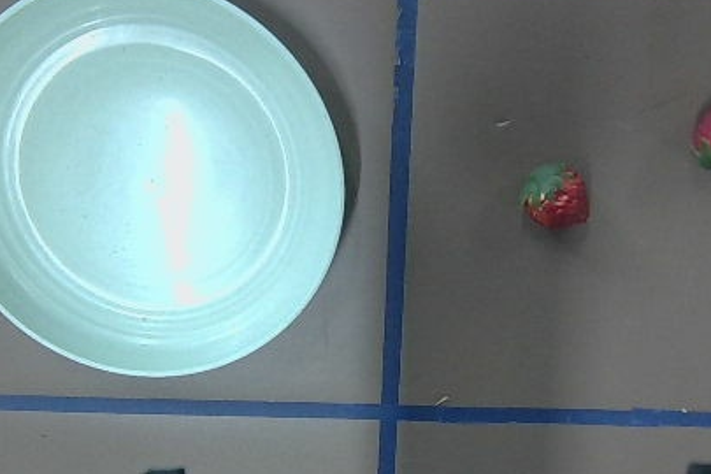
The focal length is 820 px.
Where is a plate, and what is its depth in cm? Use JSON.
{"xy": [141, 158], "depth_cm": 41.6}
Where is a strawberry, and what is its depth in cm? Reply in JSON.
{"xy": [555, 193], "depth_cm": 40.1}
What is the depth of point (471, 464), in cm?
47.8
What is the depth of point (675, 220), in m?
0.43
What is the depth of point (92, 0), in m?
0.38
